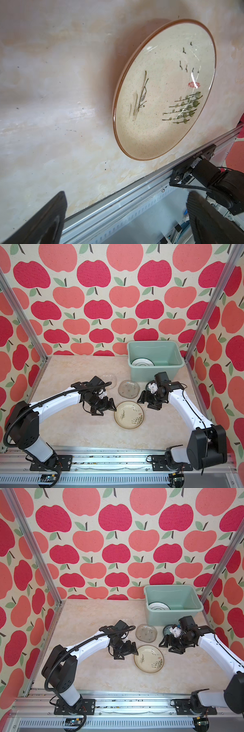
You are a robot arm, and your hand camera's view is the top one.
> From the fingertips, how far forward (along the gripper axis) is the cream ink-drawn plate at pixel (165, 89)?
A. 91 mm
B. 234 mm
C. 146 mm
C
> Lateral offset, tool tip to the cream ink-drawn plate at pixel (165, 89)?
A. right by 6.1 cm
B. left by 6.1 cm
A
